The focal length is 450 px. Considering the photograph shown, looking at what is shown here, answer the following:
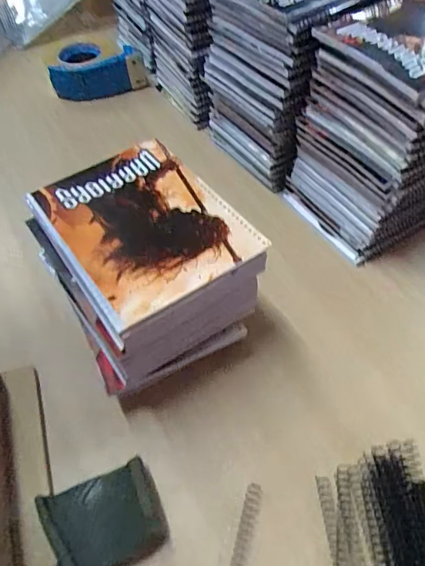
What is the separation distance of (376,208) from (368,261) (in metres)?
0.08

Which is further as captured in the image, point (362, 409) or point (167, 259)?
point (362, 409)

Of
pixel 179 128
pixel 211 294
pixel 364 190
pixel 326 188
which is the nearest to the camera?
pixel 211 294

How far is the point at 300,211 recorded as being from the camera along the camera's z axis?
2.037 feet

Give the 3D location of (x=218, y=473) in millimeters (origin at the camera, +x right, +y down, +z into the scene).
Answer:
(6, 185, 433)

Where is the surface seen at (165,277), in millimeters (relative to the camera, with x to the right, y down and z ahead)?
(-39, -5, 373)

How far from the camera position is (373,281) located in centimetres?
56.0

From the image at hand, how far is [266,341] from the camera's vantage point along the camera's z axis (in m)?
0.49

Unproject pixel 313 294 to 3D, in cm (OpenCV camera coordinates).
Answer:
(12.7, 1.4, 56.0)

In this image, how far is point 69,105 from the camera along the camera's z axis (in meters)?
0.82

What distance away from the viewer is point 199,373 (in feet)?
1.59

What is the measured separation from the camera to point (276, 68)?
529mm

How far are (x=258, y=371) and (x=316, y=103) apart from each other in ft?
1.04

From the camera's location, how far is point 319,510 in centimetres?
40.1

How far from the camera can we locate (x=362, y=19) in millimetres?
479

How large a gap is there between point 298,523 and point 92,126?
0.69 metres

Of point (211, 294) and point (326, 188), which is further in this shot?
point (326, 188)

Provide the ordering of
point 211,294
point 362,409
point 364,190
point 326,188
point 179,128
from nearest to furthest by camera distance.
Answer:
point 211,294 < point 362,409 < point 364,190 < point 326,188 < point 179,128

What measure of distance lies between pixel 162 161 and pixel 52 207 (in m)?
0.12

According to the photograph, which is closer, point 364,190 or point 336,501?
point 336,501

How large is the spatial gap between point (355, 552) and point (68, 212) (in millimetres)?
394

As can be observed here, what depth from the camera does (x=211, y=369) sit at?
484mm
